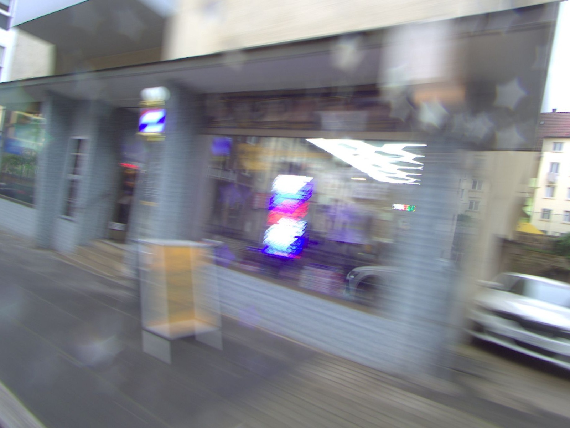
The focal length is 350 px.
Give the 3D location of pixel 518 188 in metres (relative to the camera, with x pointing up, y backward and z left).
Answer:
(0.70, -9.75, -6.73)

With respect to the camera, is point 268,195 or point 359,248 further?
point 268,195

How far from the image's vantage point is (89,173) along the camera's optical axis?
7.70 m

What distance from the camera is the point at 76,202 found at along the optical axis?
25.2 ft

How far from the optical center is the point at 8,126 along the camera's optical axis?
1023 centimetres

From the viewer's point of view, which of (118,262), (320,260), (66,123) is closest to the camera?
(320,260)

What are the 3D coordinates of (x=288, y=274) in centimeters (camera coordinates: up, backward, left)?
(-76, -464, -5)

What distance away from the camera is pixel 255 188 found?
23.3 ft

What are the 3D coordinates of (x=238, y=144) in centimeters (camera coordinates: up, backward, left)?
(139, -748, 95)

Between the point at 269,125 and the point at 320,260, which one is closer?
the point at 320,260

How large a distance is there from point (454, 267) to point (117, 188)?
731 centimetres

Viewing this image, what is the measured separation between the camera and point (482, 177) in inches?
210

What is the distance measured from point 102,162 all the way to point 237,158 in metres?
2.94

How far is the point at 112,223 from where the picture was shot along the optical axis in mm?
8214

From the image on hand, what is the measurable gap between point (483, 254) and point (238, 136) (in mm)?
5498

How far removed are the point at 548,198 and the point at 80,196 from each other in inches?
2214

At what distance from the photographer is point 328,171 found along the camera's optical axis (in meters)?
9.19

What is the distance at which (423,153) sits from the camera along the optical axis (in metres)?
3.66

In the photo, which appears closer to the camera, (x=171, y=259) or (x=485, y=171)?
(x=171, y=259)

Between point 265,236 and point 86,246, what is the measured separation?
12.6 ft

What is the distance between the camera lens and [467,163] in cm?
347

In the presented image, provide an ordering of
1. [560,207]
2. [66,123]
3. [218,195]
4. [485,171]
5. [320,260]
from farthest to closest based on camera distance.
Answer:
[560,207]
[66,123]
[218,195]
[485,171]
[320,260]

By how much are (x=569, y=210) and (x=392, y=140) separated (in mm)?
55182
